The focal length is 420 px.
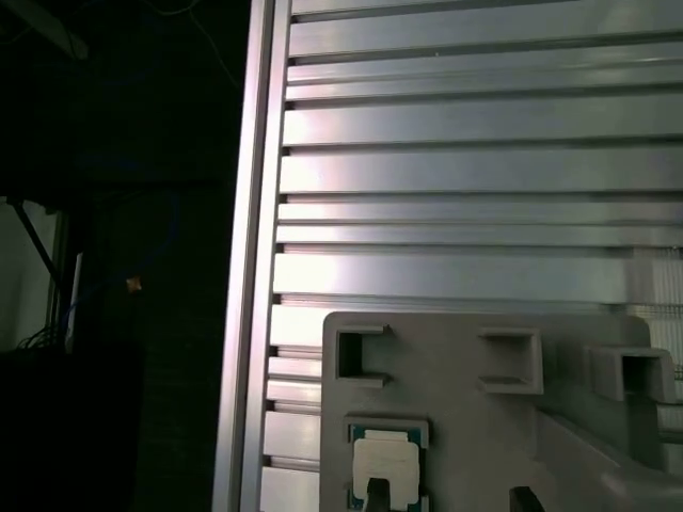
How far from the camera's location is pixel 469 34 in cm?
31.5

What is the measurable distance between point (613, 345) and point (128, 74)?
5.089 feet

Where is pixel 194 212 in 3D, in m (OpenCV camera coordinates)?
(-0.456, -0.153, 1.299)

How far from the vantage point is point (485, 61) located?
31.4 cm

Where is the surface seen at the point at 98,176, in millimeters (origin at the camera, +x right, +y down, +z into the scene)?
(-798, -281, 1371)

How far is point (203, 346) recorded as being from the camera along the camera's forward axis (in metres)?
1.277

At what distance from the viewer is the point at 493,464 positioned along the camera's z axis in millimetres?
298

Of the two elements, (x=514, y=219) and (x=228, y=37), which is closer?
(x=514, y=219)

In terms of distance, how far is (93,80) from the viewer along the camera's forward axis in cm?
137.7

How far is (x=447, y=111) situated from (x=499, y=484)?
273mm

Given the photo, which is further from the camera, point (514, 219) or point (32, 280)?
point (32, 280)

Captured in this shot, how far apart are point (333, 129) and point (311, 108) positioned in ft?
0.085

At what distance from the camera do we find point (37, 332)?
123.2 centimetres

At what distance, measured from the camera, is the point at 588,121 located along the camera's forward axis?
30.9cm

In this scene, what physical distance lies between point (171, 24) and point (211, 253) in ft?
2.535

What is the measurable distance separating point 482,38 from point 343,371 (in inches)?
10.47

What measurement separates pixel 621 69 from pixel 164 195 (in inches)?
49.47

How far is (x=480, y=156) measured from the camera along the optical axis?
311mm

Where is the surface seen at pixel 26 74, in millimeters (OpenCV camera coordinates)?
(-1060, -631, 1400)

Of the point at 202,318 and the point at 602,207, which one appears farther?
the point at 202,318

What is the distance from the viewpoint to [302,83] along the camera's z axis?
32.9 cm
